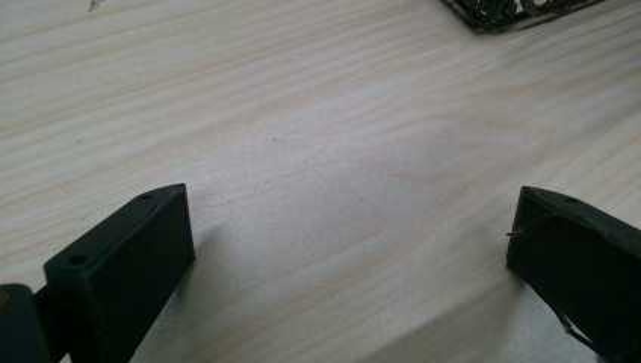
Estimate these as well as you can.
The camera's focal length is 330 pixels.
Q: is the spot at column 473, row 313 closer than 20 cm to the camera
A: yes
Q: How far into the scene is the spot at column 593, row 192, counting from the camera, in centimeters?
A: 10.8 cm
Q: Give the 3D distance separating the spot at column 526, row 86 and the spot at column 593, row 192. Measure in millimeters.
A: 46 mm
